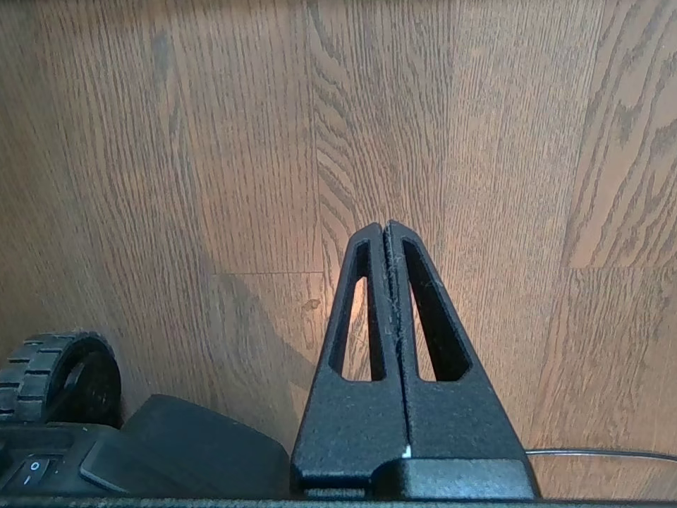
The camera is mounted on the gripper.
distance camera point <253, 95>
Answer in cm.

42.1

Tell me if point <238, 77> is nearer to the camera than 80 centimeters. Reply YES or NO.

YES

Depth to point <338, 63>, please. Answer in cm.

40.5

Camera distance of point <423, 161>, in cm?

43.3

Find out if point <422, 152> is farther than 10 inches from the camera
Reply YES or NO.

YES

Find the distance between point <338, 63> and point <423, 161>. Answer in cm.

11.9

